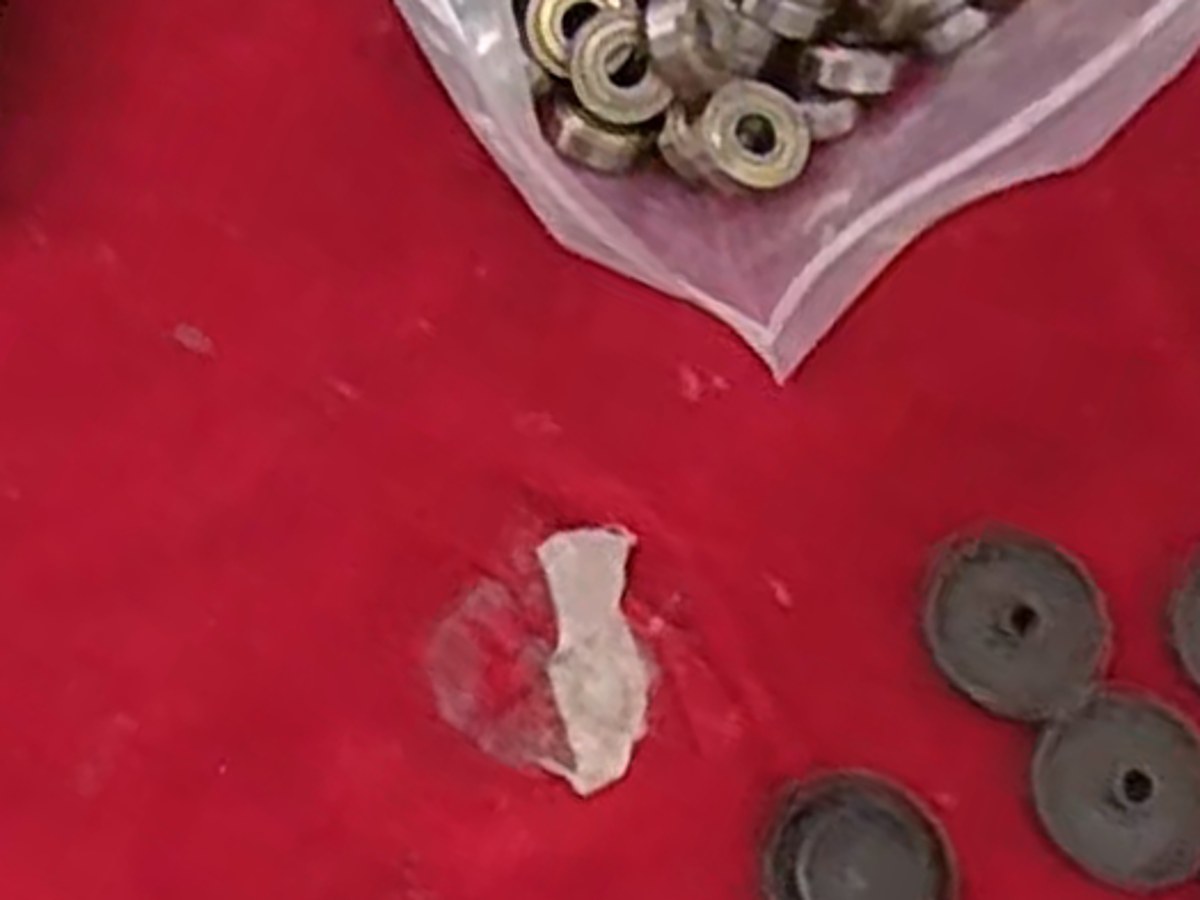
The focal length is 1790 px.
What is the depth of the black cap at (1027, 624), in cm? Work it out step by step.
Endpoints: (1016, 530), (1016, 720)
Actual size ≈ 3.4 cm
Size in the image = 720 - 530 = 190 px
Depth = focal length · actual size / size in the image = 1790 · 3.4 / 190 = 32.0 cm
